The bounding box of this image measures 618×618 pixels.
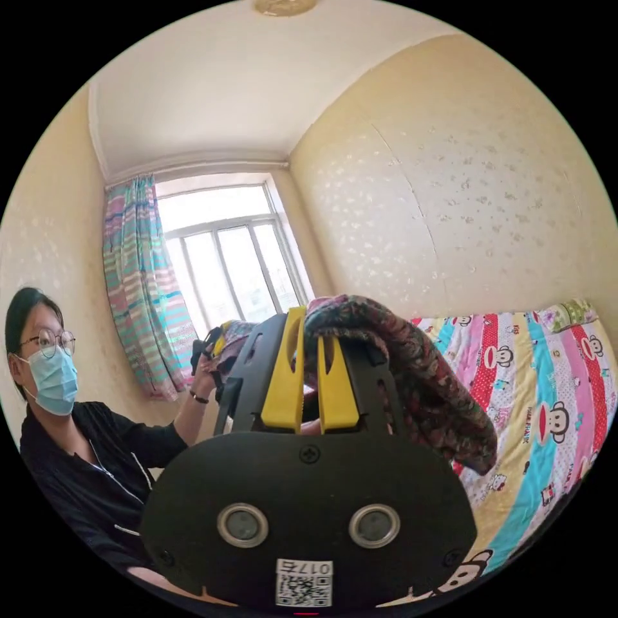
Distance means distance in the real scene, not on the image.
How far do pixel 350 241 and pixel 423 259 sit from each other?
830 millimetres

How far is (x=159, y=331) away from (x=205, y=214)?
1476 millimetres

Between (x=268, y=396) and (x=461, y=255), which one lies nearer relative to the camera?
(x=268, y=396)

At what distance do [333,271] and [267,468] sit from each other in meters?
2.334

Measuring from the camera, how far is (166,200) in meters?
1.502

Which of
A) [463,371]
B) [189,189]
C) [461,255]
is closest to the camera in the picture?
[463,371]

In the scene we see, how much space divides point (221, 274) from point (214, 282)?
0.392 feet

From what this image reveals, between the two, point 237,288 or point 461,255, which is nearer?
point 461,255

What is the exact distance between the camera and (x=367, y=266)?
1828 millimetres

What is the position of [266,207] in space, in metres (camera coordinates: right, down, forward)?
(-0.577, -1.506, 2.216)

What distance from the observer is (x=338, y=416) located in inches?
2.38

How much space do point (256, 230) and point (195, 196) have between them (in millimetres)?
942

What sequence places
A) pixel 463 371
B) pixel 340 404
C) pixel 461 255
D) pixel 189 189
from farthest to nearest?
pixel 189 189
pixel 461 255
pixel 463 371
pixel 340 404

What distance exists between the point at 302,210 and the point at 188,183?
4.938 ft

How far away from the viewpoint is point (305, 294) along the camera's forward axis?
7.793 ft

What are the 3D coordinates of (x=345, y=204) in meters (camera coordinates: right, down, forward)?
(0.408, -1.207, 1.717)

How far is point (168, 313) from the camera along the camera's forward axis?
4.218 feet

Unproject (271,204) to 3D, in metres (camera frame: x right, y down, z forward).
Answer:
(-0.503, -1.545, 2.201)

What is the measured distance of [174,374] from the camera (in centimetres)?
119.8

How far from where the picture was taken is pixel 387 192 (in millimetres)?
1310

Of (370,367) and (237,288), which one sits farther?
(237,288)

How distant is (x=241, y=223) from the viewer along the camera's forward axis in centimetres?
198.8

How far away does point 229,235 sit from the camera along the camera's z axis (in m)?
1.927
